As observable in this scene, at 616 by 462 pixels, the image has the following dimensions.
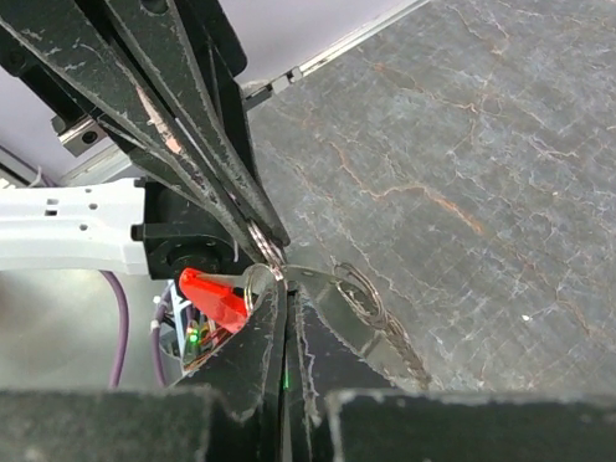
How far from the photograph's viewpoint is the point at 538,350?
14.99 inches

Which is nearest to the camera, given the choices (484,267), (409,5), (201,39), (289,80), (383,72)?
(201,39)

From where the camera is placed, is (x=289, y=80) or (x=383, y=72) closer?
(x=383, y=72)

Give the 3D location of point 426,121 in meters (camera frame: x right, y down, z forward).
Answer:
(0.114, -0.106, 0.519)

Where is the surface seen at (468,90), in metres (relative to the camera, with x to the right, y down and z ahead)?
(0.153, -0.135, 0.516)

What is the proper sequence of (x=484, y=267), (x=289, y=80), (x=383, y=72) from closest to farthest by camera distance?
(x=484, y=267) → (x=383, y=72) → (x=289, y=80)

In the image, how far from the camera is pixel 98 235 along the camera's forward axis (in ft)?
1.248

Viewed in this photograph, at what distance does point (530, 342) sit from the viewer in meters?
0.386

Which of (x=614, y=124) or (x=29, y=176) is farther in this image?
(x=29, y=176)

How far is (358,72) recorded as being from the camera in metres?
0.592

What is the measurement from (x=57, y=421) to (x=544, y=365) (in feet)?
1.295

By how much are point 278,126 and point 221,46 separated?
1.354ft

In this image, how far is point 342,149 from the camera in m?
0.549

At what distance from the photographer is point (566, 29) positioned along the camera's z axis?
0.500 m

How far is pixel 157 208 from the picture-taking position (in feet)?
1.312

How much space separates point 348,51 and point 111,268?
0.372 m

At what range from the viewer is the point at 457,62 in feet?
1.766

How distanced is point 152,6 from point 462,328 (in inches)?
13.24

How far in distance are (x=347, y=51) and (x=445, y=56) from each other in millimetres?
120

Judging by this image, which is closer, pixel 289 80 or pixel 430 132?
pixel 430 132

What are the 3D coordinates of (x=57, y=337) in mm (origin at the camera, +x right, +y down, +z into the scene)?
(-282, 119, 593)

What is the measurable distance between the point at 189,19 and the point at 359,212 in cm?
34.2

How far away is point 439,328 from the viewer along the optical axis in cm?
41.9
